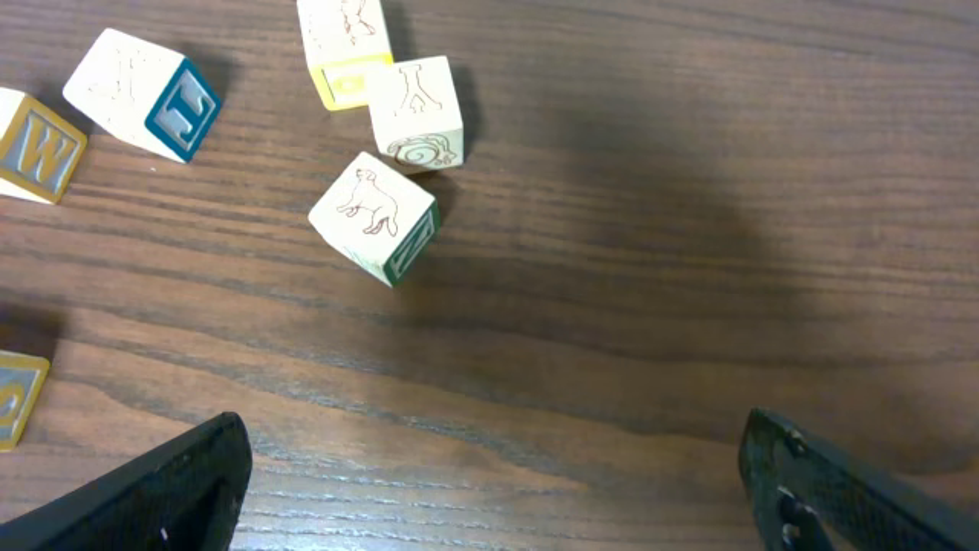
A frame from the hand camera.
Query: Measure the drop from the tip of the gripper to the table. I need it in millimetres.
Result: ~80 millimetres.
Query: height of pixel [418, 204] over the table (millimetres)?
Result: ~30 millimetres.
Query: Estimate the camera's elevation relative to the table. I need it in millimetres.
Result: ~180 millimetres.
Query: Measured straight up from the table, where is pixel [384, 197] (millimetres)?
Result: ~30 millimetres.
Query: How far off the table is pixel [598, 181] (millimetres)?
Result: ~0 millimetres.
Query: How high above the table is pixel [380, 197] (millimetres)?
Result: ~30 millimetres.
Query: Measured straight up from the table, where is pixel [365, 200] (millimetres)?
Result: ~30 millimetres.
